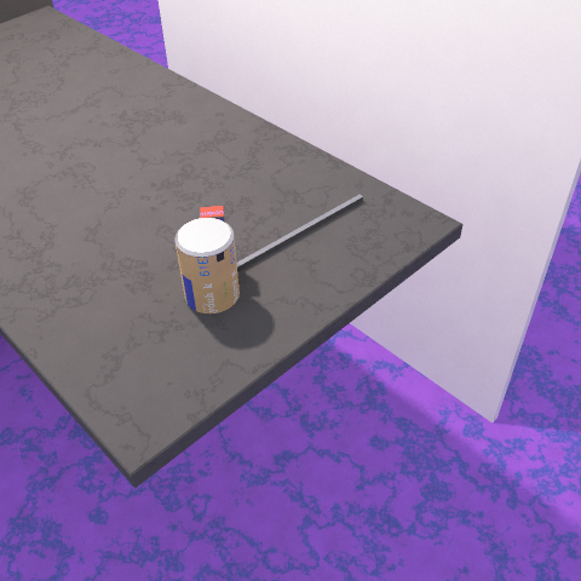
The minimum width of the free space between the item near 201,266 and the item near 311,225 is 1.9 cm.
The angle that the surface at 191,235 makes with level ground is 0 degrees.
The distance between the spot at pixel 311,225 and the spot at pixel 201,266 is 23.4 cm.
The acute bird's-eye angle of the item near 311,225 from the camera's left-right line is 40 degrees.
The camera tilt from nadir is 45 degrees.
